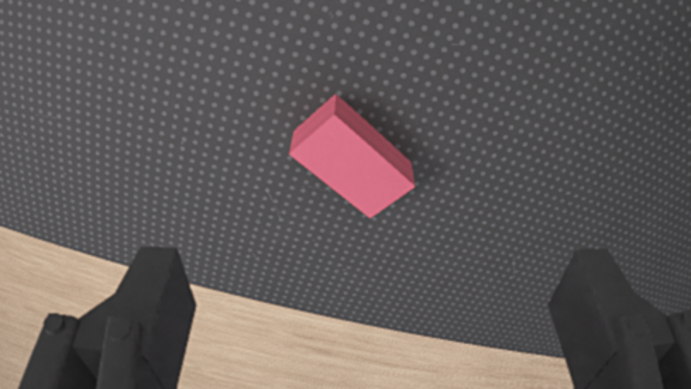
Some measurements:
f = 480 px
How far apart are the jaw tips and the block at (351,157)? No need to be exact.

0.20 m

